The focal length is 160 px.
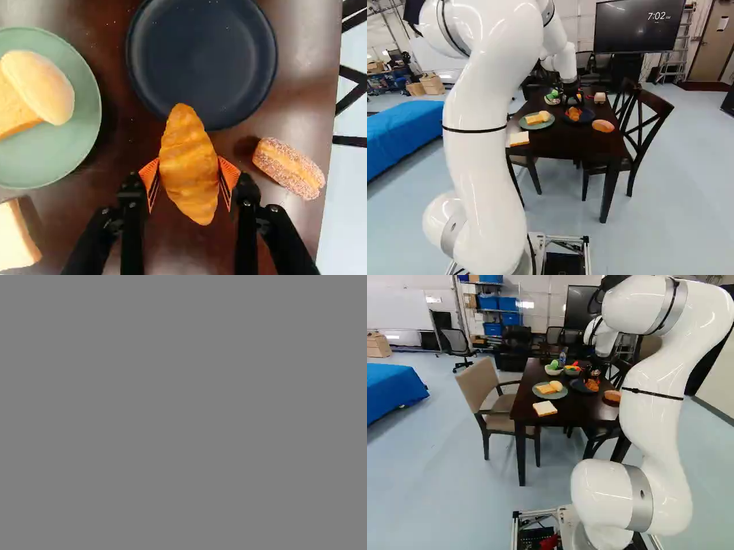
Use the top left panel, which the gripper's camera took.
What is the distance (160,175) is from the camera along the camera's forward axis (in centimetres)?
17.3

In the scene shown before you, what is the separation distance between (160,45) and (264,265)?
18.34 inches

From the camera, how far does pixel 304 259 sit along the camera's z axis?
3.26 inches

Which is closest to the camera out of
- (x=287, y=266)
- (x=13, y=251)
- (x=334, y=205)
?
(x=287, y=266)

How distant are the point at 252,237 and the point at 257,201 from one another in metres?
0.032

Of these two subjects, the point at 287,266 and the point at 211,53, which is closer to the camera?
the point at 287,266

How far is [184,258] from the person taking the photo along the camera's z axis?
303 millimetres

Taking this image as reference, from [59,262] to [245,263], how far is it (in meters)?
0.370

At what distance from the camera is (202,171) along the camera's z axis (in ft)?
0.524

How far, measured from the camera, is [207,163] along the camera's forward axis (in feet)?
0.529

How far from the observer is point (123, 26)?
0.275m

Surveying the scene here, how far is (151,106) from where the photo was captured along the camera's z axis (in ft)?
0.892

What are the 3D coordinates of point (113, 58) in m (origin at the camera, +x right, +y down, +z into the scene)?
(-0.120, -0.134, 0.277)

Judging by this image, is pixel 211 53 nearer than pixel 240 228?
No

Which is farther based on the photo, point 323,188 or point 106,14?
point 323,188

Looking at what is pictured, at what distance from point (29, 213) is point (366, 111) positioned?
5.985 ft

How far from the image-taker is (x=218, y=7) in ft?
0.909

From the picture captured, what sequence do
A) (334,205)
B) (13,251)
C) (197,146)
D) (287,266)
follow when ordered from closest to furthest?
(287,266)
(197,146)
(13,251)
(334,205)

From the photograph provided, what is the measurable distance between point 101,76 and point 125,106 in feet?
0.208

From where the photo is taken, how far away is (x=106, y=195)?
0.288m

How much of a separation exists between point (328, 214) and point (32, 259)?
1602 mm

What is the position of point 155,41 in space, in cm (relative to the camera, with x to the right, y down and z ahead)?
(-4.7, -16.3, 27.3)

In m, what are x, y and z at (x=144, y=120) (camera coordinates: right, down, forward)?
(-0.069, -0.029, 0.286)
